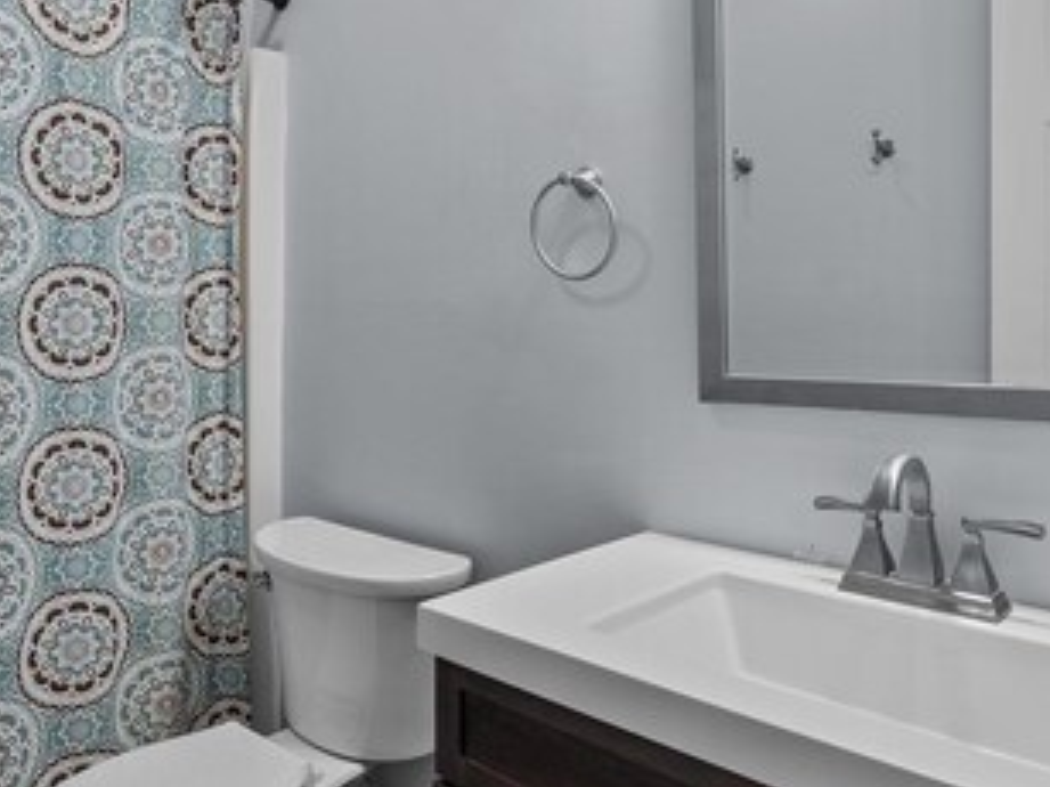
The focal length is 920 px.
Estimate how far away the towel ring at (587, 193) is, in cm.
144.3
